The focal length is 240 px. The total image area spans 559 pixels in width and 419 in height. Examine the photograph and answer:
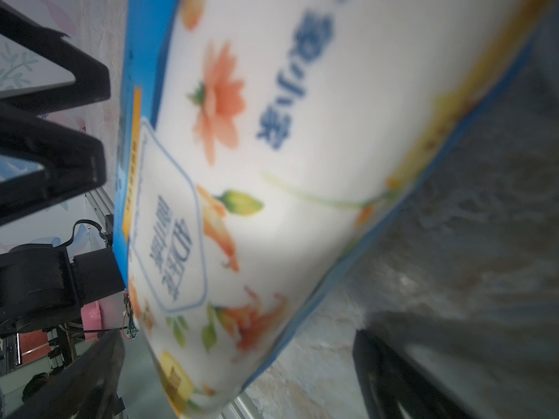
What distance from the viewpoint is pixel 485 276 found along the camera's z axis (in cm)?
8.0

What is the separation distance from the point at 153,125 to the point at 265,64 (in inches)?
1.46

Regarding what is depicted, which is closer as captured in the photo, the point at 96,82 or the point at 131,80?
the point at 131,80

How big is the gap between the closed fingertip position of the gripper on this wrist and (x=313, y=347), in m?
0.046

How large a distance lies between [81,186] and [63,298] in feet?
0.923

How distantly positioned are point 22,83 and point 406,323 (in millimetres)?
610

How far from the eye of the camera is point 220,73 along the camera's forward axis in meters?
0.045

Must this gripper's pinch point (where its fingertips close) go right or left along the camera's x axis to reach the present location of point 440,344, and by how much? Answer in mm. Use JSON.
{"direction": "right", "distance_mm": 68}

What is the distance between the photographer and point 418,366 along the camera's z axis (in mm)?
95

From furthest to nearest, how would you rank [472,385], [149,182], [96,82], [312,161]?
[96,82] → [472,385] → [149,182] → [312,161]

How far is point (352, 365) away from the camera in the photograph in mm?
112

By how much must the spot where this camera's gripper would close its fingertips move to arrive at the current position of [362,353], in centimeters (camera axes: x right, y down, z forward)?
(4.6, 0.1, 0.3)

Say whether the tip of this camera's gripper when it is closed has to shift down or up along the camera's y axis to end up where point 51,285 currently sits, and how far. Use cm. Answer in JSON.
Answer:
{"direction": "down", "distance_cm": 3.3}

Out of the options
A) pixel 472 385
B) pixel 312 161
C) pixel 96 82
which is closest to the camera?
pixel 312 161

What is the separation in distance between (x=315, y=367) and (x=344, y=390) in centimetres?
1.5

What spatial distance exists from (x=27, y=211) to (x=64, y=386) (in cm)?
5.1

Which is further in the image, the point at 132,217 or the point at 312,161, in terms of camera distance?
the point at 132,217

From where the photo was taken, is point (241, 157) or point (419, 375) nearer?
point (241, 157)

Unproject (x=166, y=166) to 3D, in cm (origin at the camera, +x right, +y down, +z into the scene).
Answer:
(-3.1, -1.1, 5.9)

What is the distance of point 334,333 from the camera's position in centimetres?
11.6

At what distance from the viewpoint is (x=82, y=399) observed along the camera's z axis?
0.202ft

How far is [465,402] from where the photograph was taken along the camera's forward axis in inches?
3.47

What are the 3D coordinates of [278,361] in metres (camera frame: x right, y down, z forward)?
(-0.002, 0.086, 0.143)

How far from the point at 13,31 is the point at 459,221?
18.1cm

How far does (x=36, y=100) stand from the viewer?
9.6 centimetres

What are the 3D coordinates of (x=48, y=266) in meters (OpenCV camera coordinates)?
(-0.279, 0.065, 0.243)

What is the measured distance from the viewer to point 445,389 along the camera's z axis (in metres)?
0.091
